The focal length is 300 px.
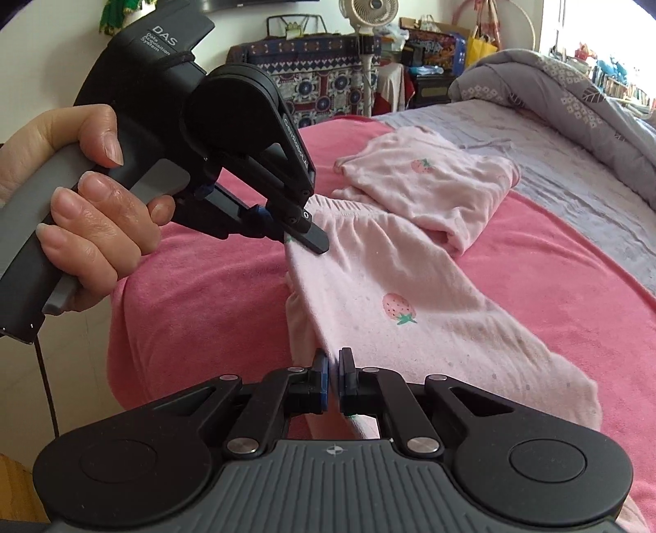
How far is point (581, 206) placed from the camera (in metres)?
0.432

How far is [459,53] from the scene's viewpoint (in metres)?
1.508

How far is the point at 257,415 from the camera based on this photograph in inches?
2.68

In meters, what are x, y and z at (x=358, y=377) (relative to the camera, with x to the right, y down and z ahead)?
(0.008, 0.032, 0.100)

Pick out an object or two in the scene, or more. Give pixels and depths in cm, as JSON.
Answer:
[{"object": "pink trousers", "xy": [392, 295], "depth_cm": 20.7}]

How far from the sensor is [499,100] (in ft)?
2.555

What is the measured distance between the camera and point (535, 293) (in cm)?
28.8

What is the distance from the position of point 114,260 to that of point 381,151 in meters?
0.347

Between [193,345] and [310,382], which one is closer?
[310,382]

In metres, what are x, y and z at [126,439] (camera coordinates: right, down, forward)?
(-0.046, 0.035, 0.050)

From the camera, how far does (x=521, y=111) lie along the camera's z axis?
76.4 centimetres

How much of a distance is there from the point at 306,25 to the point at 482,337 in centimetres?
180.1

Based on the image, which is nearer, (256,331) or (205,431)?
(205,431)

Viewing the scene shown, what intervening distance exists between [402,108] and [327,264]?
185.7cm

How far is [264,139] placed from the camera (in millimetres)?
141

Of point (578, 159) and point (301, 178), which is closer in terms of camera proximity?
point (301, 178)

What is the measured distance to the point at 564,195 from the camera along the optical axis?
451 millimetres

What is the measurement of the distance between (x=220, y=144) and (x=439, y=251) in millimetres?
162
